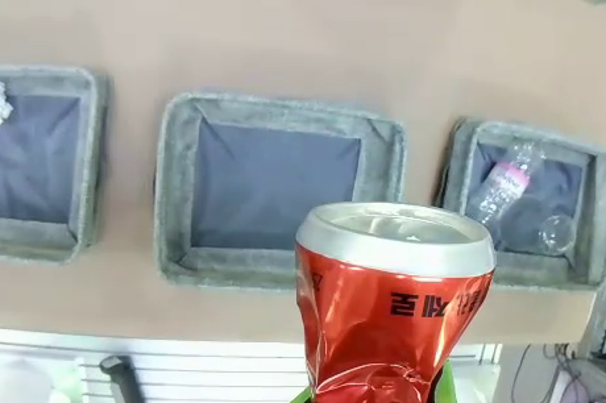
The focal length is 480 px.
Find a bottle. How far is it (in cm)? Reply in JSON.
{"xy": [509, 178], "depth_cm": 62.6}
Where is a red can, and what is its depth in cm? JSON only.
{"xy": [394, 278], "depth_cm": 11.0}
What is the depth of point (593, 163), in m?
0.693
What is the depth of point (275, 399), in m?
0.857
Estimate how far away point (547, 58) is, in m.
0.647
